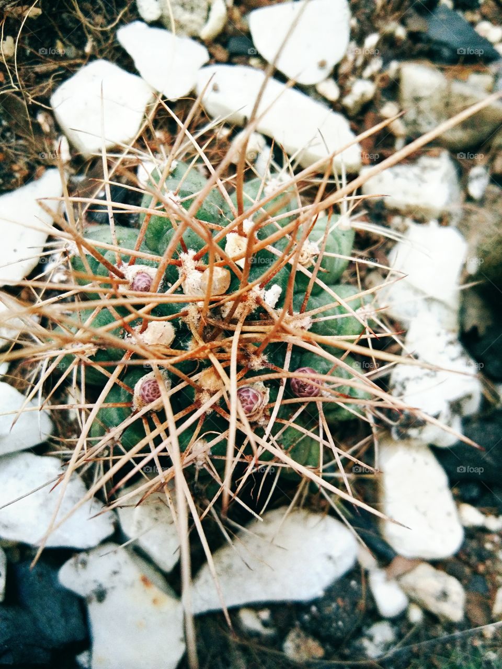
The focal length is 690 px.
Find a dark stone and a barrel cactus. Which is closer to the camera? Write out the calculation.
Dark stone: at (49, 604), depth ≈ 20.8 cm
Barrel cactus: at (214, 329), depth ≈ 16.3 cm
Comparison: 16.3 < 20.8
Answer: barrel cactus
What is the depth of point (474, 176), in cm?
25.4
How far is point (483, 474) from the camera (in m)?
0.23
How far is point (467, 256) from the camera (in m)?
0.24
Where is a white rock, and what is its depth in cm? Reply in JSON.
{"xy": [277, 562], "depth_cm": 21.7}
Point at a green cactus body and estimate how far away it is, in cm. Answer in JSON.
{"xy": [214, 315], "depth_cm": 16.8}
